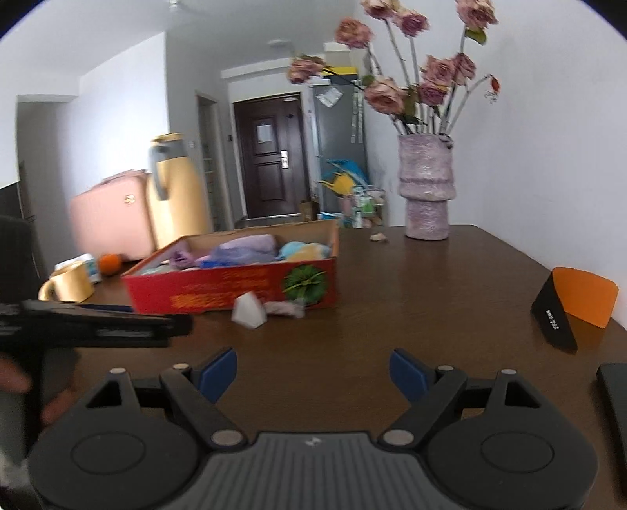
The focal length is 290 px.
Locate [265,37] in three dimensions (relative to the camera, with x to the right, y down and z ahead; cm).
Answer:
(-61.5, -306.5, 264.8)

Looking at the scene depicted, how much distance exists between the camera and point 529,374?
0.712 ft

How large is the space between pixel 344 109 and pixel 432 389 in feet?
10.511

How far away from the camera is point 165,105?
2233 millimetres

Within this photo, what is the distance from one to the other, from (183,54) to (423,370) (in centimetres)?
386.2

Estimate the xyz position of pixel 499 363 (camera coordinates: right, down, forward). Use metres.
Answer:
(0.184, 0.080, 0.241)

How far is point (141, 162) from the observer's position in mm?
2469

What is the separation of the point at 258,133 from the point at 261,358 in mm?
4830

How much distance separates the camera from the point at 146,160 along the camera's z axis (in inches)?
96.92

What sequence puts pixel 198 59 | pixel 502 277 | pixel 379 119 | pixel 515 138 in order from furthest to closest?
pixel 198 59
pixel 379 119
pixel 515 138
pixel 502 277

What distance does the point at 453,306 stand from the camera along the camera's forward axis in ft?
1.153

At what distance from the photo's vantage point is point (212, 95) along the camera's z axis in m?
3.401

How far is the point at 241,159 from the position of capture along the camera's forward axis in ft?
14.721

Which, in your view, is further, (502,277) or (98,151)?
(98,151)

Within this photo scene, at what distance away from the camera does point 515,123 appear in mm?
442

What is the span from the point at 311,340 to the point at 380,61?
2043 millimetres

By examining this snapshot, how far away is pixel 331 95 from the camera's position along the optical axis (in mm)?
2614

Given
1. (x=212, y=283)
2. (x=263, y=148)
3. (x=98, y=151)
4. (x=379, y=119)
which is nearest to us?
(x=212, y=283)

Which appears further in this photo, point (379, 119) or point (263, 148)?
point (263, 148)

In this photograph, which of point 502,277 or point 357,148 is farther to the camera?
point 357,148

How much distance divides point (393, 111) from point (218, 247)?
38.4cm

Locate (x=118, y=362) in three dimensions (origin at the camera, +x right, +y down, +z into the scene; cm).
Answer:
(-24.6, 10.0, 29.6)

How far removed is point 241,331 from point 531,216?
0.583 meters
